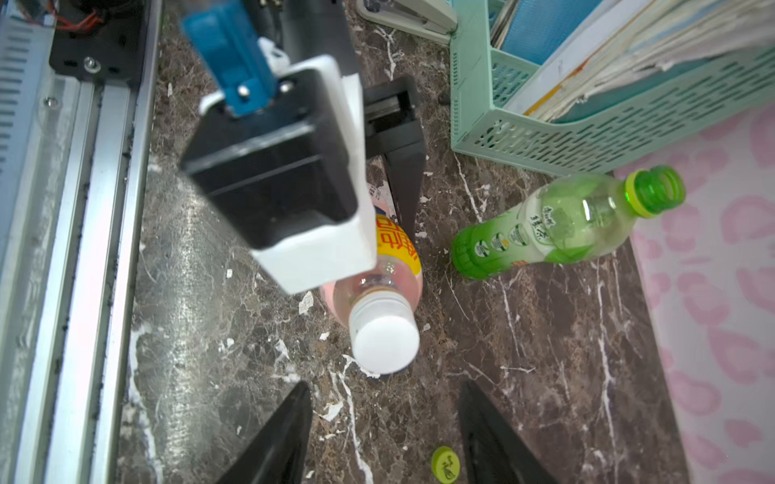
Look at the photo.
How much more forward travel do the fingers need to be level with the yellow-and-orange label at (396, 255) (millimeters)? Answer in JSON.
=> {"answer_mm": 67}
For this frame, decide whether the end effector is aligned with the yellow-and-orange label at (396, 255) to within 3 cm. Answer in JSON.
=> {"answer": true}
